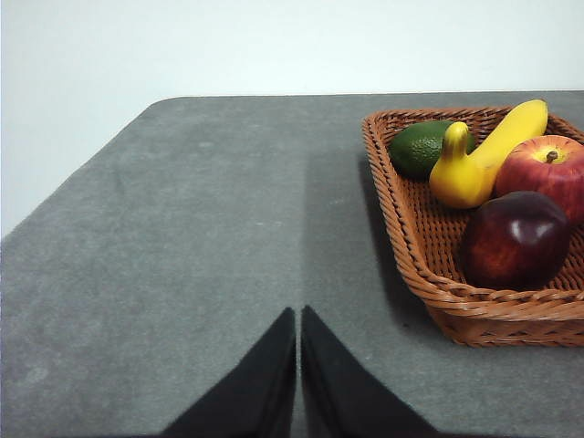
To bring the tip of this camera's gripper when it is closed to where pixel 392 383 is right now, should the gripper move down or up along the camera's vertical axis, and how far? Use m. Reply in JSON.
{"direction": "down", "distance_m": 0.063}

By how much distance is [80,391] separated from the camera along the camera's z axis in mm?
235

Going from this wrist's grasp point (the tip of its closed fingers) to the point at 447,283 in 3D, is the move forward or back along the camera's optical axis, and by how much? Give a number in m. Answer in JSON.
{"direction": "forward", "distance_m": 0.090}

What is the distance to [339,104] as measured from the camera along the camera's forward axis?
0.67m

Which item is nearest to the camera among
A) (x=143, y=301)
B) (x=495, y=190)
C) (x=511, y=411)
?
(x=511, y=411)

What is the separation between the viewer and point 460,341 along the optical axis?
247 millimetres

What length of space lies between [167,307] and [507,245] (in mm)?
225

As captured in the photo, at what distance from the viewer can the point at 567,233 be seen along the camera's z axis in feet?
0.82

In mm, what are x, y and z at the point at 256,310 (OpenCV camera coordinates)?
(-29, 63, 284)

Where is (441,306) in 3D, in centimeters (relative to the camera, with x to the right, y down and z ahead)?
(7.1, 4.4, 20.9)

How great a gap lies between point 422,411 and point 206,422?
183 millimetres

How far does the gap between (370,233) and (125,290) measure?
20.1 centimetres

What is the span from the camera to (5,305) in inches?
11.58

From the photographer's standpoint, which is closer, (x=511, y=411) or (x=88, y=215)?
(x=511, y=411)

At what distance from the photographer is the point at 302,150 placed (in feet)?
1.69

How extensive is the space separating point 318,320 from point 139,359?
0.18 metres

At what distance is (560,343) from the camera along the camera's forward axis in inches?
9.64

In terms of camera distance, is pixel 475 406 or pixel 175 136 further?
pixel 175 136

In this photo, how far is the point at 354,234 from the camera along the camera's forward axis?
359 millimetres

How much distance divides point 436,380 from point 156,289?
198 mm

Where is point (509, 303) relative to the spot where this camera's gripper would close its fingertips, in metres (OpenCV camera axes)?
(0.103, 0.012, 0.083)

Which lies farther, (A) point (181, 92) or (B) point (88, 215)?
(A) point (181, 92)

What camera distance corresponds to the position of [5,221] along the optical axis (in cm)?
83.1

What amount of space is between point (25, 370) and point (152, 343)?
7.4cm

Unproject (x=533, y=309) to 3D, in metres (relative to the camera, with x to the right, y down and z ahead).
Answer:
(0.114, 0.044, 0.203)

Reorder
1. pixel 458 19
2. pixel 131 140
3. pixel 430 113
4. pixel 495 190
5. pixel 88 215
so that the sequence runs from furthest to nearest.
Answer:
pixel 458 19 > pixel 131 140 > pixel 430 113 > pixel 88 215 > pixel 495 190

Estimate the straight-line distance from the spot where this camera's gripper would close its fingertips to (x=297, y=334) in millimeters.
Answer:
146
